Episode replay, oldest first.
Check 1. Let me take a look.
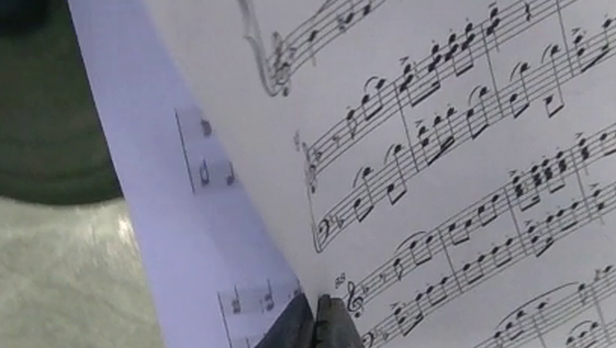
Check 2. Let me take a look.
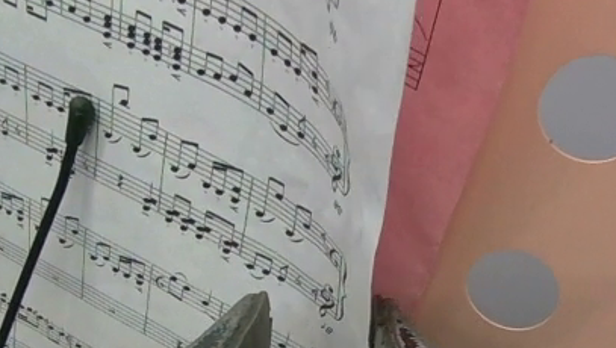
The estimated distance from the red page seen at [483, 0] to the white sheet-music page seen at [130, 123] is 9 cm.
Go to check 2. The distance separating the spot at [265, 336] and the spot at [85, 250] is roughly 8 cm.
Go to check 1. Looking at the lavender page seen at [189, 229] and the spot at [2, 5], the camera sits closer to the spot at [2, 5].
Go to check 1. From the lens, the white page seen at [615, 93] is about 17 cm away.
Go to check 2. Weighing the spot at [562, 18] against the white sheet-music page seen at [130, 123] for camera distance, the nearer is the spot at [562, 18].
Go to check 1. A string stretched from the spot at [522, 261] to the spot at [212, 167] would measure 9 cm.
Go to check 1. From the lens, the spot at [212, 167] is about 18 cm away.
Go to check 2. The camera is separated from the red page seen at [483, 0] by 12 cm.
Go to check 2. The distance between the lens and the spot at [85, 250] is 18 cm.
